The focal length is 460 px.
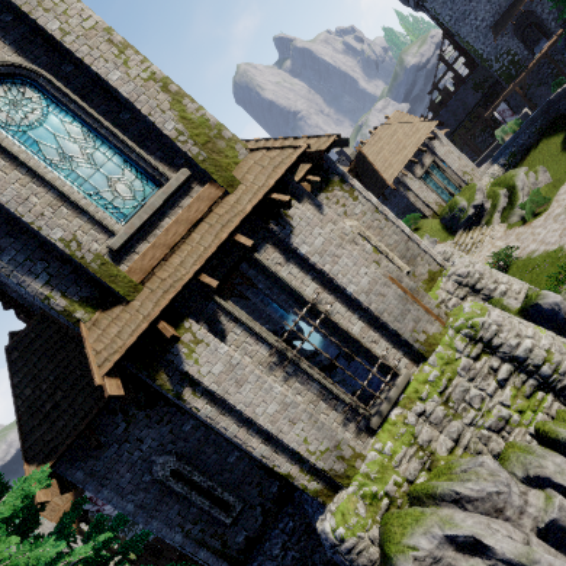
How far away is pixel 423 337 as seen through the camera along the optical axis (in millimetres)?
11523

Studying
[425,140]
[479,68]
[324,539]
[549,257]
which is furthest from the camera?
[479,68]

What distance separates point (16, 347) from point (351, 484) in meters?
10.0

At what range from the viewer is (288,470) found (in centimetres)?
1019

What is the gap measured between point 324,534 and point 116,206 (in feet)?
28.2

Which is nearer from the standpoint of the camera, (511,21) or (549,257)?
(549,257)

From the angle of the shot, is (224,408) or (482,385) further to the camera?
(482,385)

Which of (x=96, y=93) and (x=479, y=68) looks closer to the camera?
(x=96, y=93)

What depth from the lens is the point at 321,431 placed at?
10.4 meters

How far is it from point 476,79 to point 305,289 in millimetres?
55464

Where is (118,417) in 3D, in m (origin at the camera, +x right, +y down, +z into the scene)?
(-4.28, 3.63, 12.64)

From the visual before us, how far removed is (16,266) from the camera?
414 inches

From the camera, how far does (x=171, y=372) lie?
10308mm

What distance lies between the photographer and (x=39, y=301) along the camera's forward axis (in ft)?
34.5

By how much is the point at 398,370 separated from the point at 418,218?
23877mm

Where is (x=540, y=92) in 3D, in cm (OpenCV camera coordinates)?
(2901, -2110, 5220)

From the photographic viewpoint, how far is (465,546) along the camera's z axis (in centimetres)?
825

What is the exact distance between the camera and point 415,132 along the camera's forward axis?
35655 millimetres

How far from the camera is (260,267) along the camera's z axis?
11.4 meters

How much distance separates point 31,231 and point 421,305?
29.5ft

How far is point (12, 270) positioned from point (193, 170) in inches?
170

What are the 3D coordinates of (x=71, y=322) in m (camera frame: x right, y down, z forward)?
(-4.34, 0.93, 10.47)

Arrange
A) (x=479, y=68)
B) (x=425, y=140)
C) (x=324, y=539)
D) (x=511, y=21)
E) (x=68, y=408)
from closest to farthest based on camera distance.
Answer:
(x=324, y=539) → (x=68, y=408) → (x=425, y=140) → (x=511, y=21) → (x=479, y=68)
